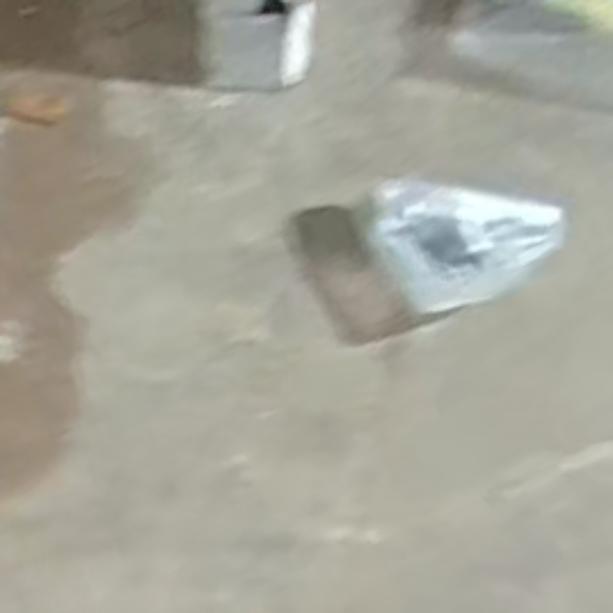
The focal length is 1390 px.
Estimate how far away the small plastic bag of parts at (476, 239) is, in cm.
67.3
